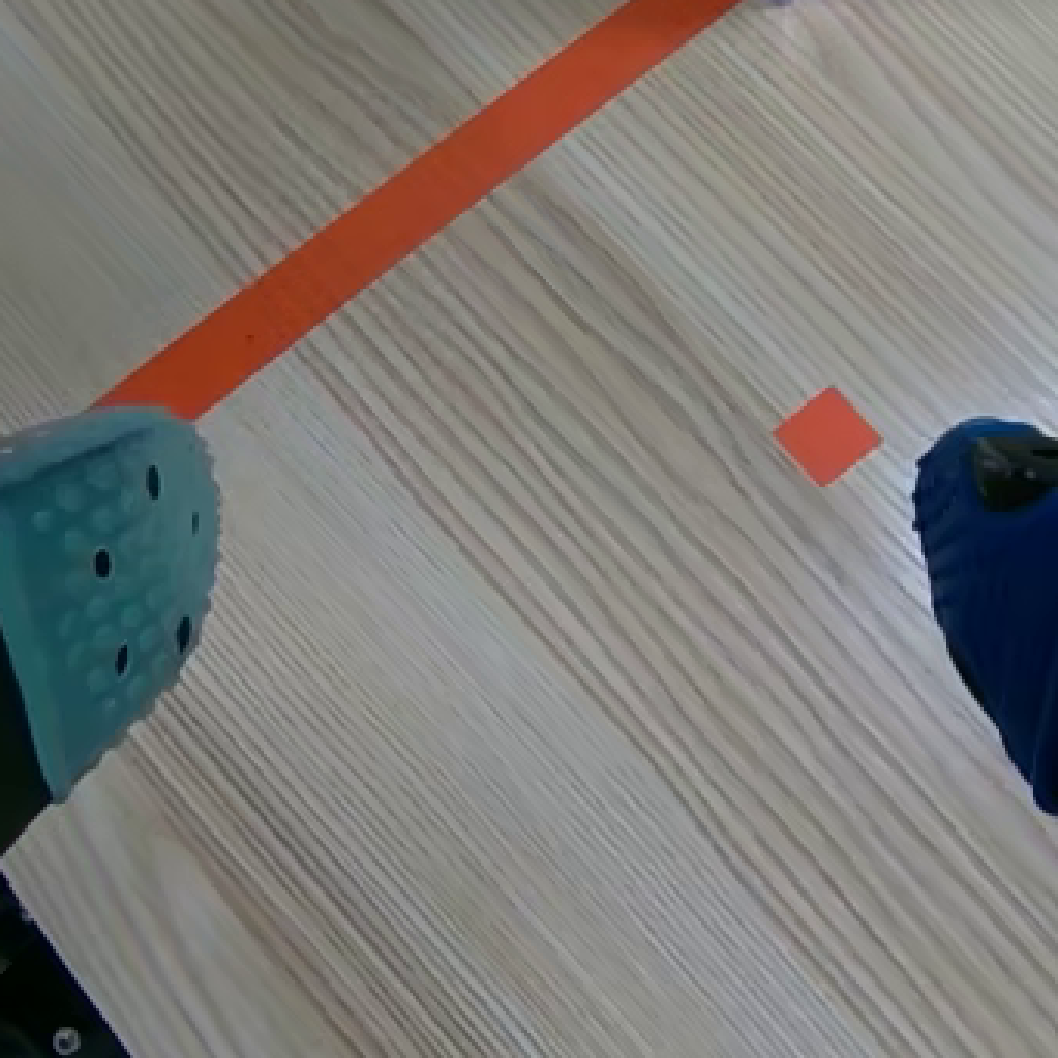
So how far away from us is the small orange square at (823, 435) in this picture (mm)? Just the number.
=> 305
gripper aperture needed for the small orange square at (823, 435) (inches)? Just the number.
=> 0.7
